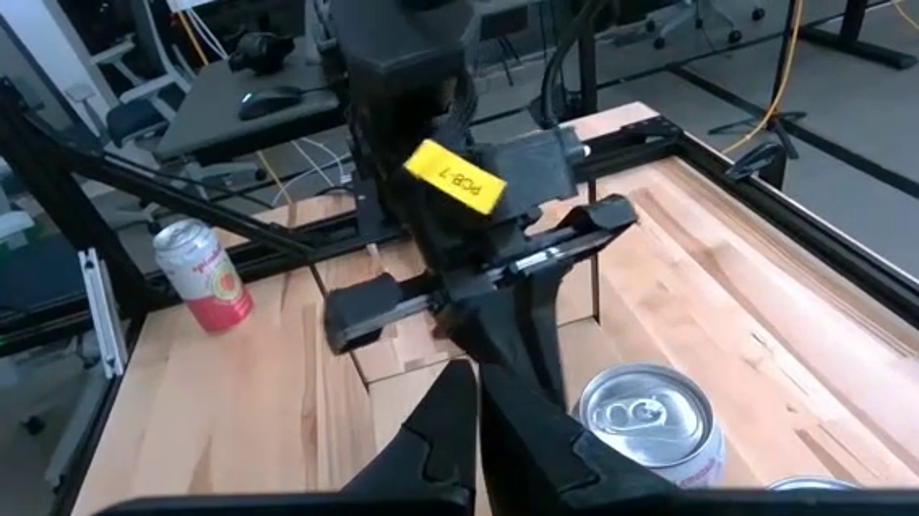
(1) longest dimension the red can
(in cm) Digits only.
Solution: 12.9
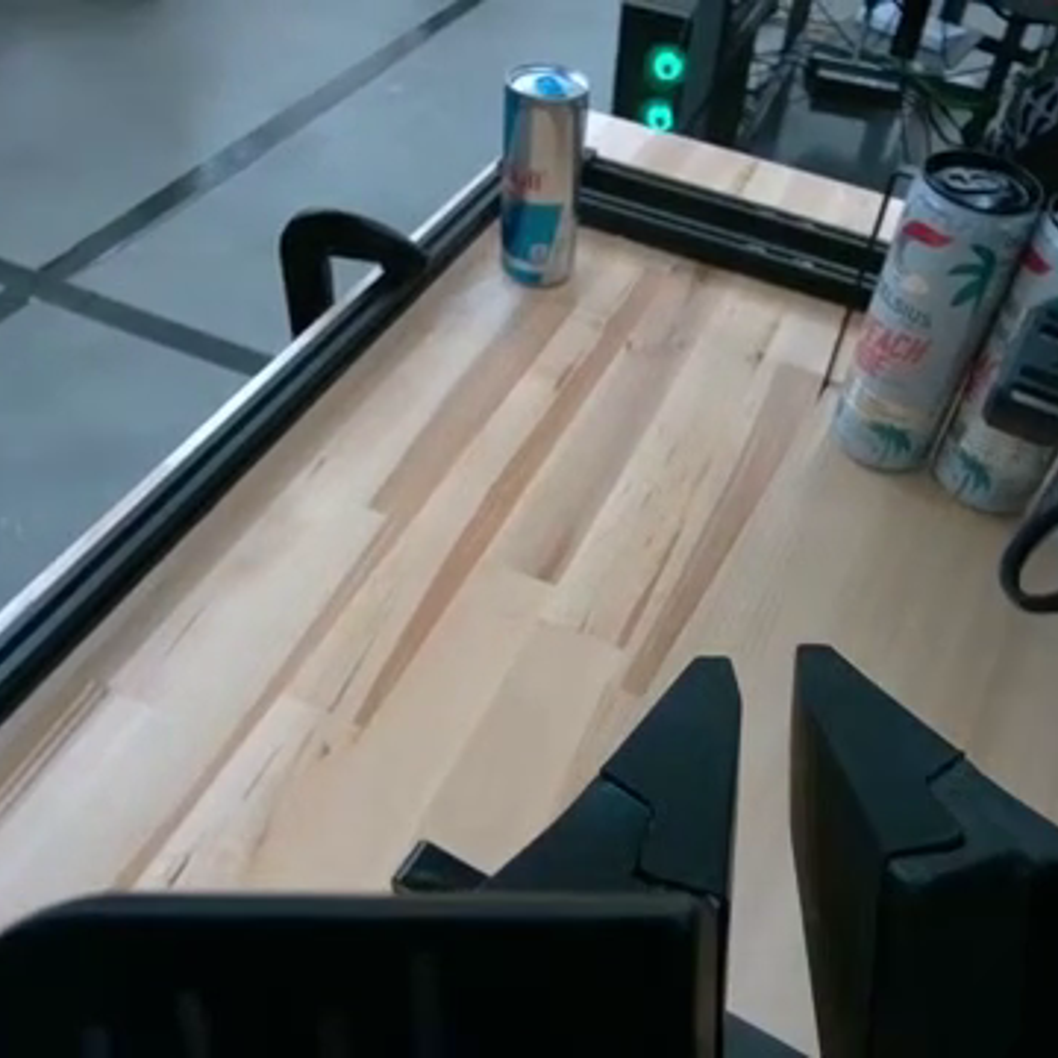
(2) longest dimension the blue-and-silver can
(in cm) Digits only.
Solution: 14.2
